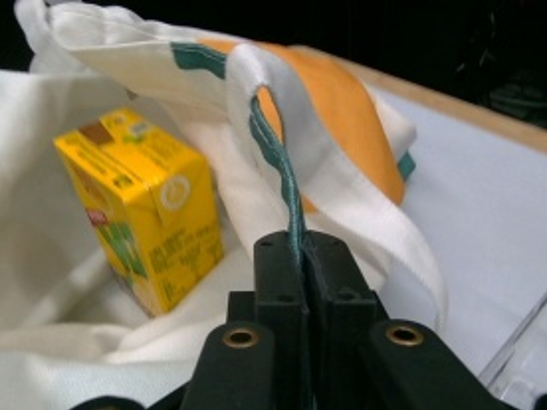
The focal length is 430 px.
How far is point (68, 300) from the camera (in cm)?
24.2
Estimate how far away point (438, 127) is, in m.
0.38
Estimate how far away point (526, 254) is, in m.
0.27
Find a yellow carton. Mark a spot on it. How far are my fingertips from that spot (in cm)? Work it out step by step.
Where the fingertips would meet: pixel (295, 262), depth ≈ 11.2 cm
Yellow carton: pixel (143, 224), depth ≈ 17.4 cm
Forward = object depth - fingertip depth = 17.4 - 11.2 = 6.2 cm
Right of the fingertips ≈ -5.6 cm
Down from the fingertips ≈ -1.2 cm
Straight-line distance = √(forward² + right² + down²) = √(6.2² + (-5.6)² + (-1.2)²) = 8.4 cm
